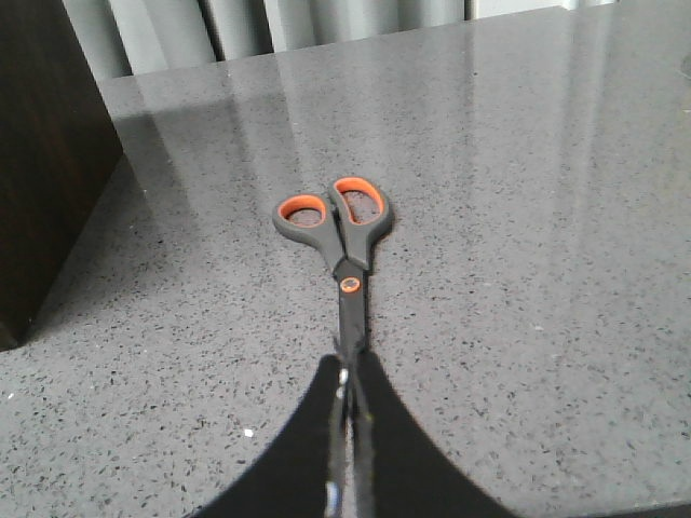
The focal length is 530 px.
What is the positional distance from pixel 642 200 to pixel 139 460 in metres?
0.315

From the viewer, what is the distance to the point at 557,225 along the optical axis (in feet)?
1.057

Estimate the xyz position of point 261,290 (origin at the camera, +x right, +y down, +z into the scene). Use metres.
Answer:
(-0.051, 0.025, 0.308)

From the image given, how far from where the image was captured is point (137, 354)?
0.912ft

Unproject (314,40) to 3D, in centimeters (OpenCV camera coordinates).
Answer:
(-4.7, -27.7, 71.0)

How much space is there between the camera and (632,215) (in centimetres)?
32.1

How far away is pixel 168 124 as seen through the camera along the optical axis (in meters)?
0.541

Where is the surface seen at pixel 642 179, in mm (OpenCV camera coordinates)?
(192, -45, 350)

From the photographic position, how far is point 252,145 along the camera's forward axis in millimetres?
474

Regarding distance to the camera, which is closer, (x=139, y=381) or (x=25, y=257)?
(x=139, y=381)

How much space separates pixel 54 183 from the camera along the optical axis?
0.355 meters

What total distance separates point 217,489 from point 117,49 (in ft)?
2.106

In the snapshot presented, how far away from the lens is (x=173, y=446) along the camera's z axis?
0.754ft

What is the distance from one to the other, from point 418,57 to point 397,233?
0.351 m

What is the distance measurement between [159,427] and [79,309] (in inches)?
4.48

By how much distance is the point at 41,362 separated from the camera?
0.282 m

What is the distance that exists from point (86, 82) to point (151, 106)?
0.158m

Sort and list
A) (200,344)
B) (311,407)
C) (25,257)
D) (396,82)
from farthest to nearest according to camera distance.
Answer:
(396,82) → (25,257) → (200,344) → (311,407)

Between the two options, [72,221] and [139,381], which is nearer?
[139,381]

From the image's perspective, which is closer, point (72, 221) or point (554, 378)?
point (554, 378)

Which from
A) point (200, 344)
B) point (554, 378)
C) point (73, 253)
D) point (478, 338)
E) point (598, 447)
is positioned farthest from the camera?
point (73, 253)

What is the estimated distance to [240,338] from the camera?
278mm
